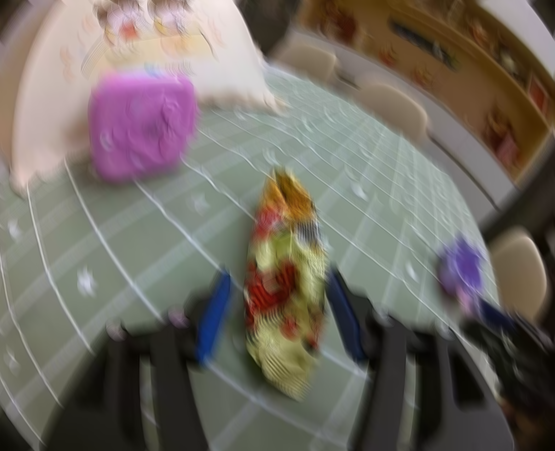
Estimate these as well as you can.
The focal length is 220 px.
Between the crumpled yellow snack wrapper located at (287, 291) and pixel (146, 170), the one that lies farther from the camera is pixel (146, 170).
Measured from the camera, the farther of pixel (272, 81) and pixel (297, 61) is pixel (297, 61).
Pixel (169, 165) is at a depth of 16 cm.
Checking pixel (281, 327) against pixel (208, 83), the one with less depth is pixel (281, 327).
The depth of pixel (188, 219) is 15 cm.
